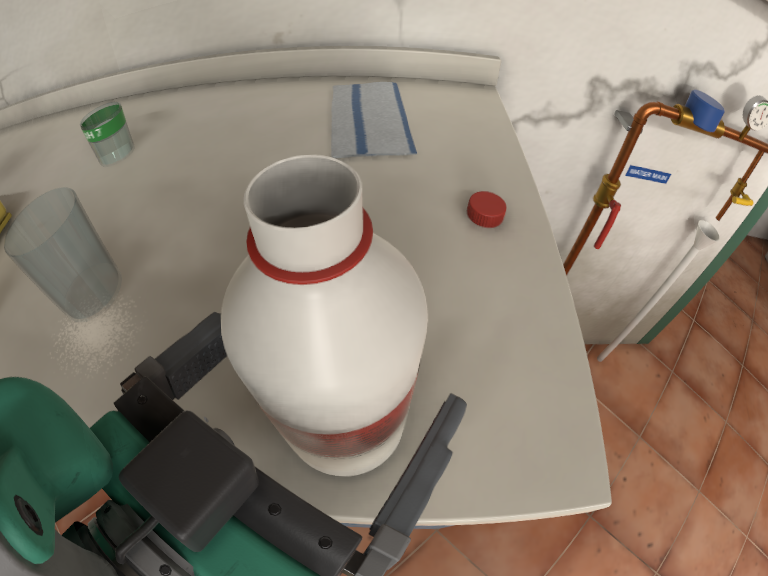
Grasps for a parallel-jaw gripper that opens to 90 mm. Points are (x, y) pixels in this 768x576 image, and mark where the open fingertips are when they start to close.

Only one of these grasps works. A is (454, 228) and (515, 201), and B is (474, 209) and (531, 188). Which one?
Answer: A

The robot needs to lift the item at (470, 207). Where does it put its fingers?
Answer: [[456, 204], [513, 221]]

